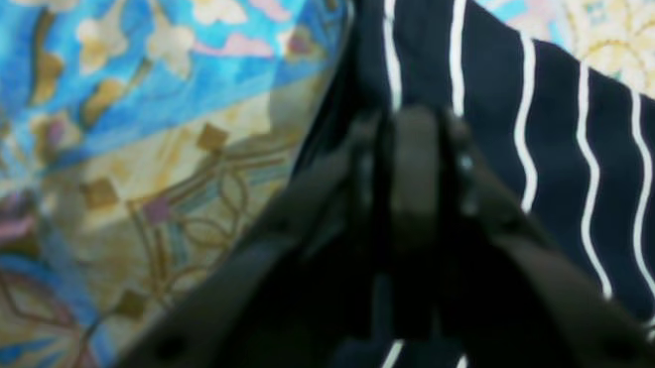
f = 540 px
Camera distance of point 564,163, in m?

0.182 m

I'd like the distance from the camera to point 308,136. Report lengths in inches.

6.7 in

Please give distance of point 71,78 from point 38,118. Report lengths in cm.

1.4 cm

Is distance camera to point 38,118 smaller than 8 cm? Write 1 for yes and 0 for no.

0

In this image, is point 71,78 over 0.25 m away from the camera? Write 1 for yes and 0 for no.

0

